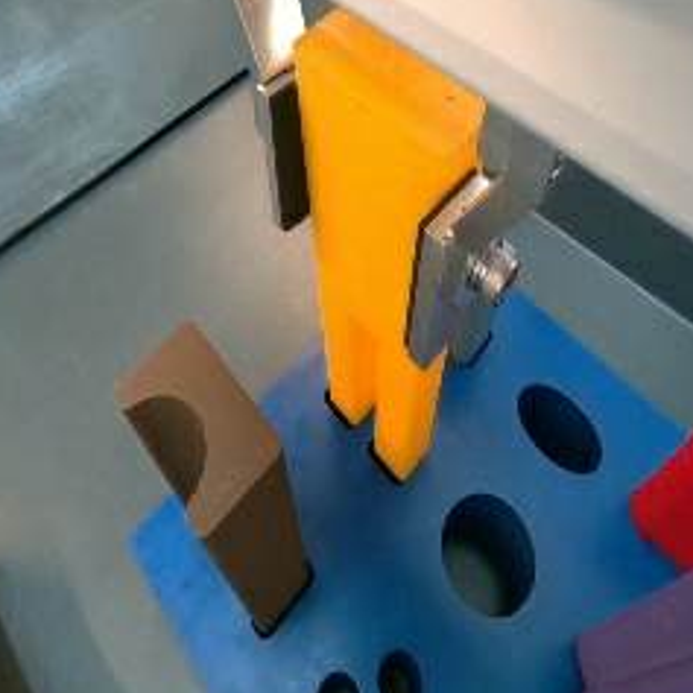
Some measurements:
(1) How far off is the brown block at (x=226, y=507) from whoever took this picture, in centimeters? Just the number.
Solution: 11.6
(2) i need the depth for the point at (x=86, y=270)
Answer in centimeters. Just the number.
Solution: 35.1
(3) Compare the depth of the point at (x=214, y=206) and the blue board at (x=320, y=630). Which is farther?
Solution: point at (x=214, y=206)
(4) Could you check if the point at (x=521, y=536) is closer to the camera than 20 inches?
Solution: yep
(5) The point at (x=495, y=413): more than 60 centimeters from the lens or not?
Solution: nope
